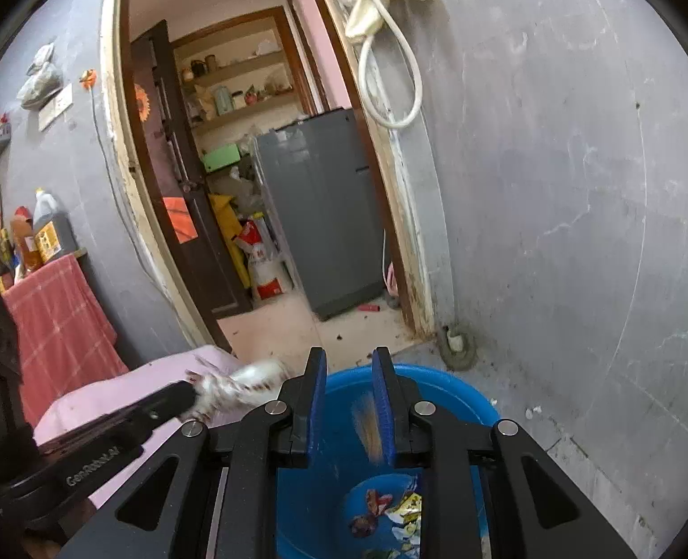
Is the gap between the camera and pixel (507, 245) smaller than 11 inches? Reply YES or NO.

NO

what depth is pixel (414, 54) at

19.4 inches

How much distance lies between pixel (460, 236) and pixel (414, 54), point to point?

20.6 inches

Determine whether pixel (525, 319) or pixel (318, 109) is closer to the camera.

pixel (525, 319)

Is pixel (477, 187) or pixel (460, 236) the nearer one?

pixel (477, 187)

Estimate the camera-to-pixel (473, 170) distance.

22.7 inches

